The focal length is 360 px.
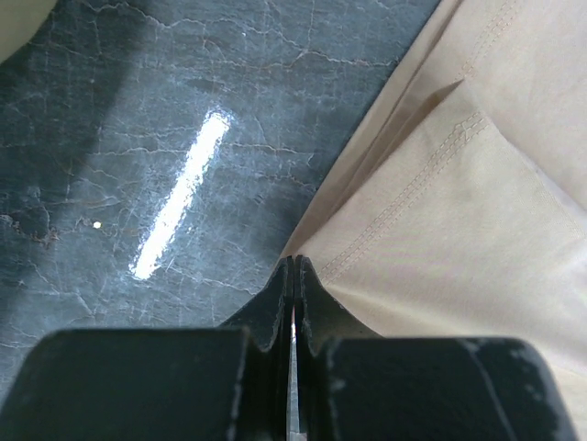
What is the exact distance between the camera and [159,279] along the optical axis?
0.176 m

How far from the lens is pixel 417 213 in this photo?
0.167m

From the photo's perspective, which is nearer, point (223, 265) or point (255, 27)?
point (255, 27)

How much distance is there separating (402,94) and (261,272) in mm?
106

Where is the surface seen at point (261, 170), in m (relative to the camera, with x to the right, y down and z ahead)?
(-0.017, -0.024, 0.166)

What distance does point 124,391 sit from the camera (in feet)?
0.099

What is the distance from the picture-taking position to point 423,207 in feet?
0.548

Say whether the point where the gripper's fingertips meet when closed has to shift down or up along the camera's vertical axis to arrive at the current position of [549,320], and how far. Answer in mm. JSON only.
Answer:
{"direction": "down", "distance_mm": 34}

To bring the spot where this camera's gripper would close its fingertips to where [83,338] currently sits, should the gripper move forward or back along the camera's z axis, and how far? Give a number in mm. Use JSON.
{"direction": "back", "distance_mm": 116}

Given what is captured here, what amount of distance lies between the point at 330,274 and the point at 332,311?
8.3 centimetres

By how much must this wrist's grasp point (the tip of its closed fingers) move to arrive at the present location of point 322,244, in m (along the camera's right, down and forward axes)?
(0.013, -0.008, 0.019)

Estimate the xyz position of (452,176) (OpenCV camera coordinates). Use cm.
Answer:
(7.1, -2.1, 16.4)

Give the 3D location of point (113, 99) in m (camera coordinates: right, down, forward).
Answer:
(-0.080, -0.052, 0.153)

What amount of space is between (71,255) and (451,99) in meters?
0.190

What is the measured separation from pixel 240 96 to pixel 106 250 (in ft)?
0.316

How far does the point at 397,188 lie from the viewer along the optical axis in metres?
0.165

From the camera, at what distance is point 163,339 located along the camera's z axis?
33 mm

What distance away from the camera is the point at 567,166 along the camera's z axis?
172mm

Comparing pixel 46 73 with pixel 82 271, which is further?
pixel 82 271

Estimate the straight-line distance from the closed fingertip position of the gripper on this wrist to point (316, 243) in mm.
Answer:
23

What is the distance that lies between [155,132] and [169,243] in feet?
0.168

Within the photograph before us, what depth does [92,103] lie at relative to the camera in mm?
153

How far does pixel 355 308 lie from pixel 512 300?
0.271 feet

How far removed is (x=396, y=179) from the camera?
16.4 centimetres
